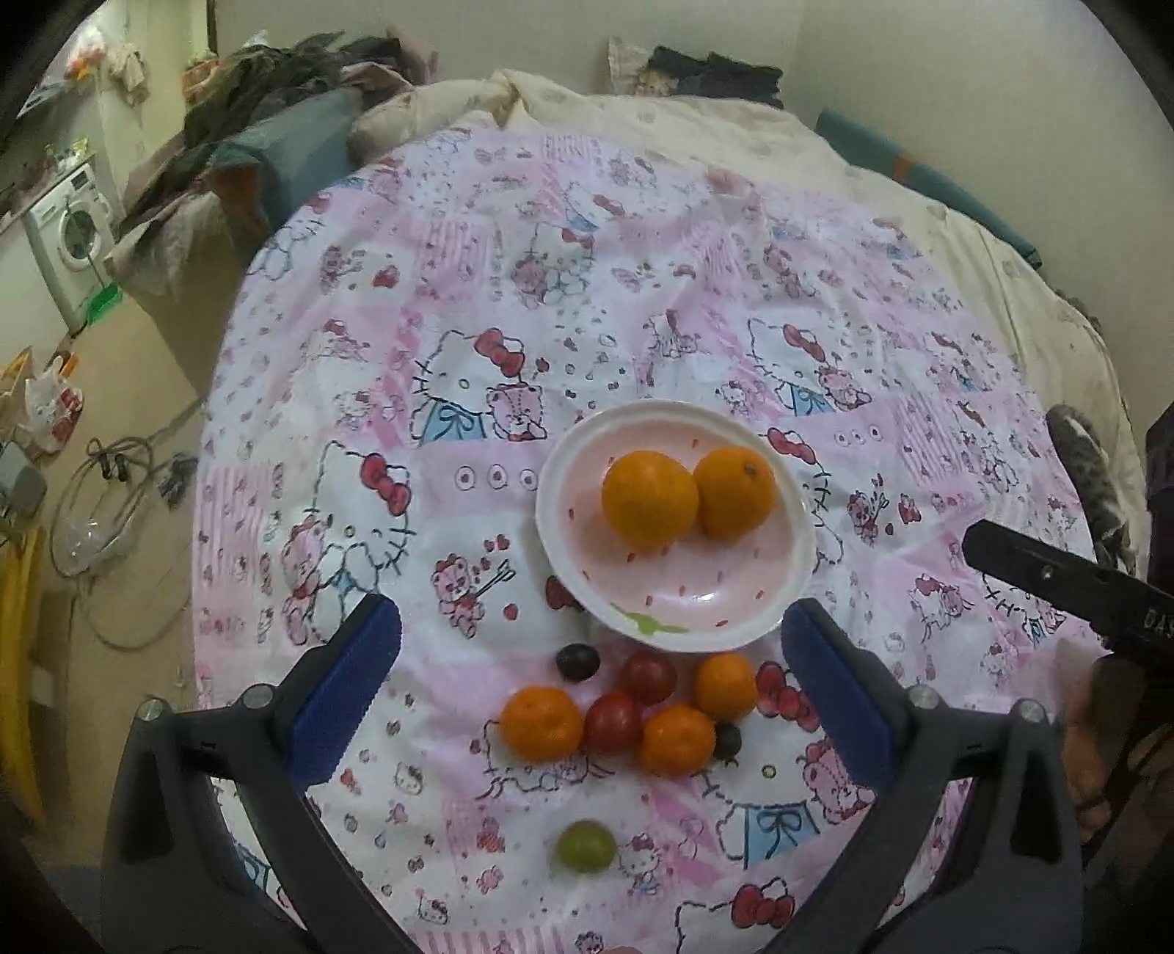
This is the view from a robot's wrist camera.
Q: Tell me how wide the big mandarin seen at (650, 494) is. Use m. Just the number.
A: 0.063
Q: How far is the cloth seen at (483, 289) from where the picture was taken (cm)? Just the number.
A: 43.6
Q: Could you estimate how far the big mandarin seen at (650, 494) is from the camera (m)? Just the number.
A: 0.273
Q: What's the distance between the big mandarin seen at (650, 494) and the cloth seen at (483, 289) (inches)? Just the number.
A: 11.8
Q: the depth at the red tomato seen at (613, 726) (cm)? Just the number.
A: 21.7
